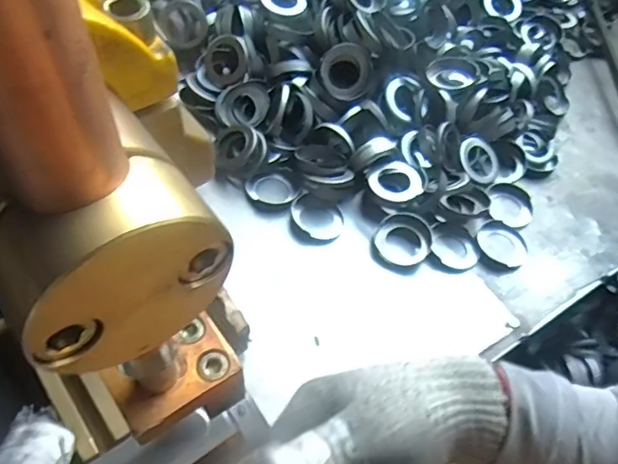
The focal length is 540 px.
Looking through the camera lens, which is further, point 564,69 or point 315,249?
point 564,69

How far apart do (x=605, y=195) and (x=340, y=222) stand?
1.025ft

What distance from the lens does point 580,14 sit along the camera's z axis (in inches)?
31.26

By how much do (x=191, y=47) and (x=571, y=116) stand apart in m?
0.474

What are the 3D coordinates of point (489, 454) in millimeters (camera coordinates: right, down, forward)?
(109, 133, 325)

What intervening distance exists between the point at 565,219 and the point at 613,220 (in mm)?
54

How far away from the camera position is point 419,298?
1.663 feet

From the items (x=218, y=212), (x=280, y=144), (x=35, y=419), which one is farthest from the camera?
(x=280, y=144)

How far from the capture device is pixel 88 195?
0.113 meters

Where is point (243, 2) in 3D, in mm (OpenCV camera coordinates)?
(-74, -260, 616)

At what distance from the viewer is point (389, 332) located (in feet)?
1.569

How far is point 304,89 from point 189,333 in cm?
37.5

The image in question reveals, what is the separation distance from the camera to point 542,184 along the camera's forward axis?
61.2 cm

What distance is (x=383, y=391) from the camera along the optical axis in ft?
0.992

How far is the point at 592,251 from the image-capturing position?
566 mm

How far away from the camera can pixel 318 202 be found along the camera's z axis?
1.791ft

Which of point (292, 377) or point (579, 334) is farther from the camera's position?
point (579, 334)

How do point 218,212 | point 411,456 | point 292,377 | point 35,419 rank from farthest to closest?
point 218,212 → point 292,377 → point 411,456 → point 35,419

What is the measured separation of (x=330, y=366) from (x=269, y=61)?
13.10 inches

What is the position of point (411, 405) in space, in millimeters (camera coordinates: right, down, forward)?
(57, 95, 298)

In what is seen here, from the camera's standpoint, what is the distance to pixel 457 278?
20.70 inches

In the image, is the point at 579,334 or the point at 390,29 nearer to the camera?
the point at 390,29

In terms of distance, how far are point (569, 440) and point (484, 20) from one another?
0.572 metres
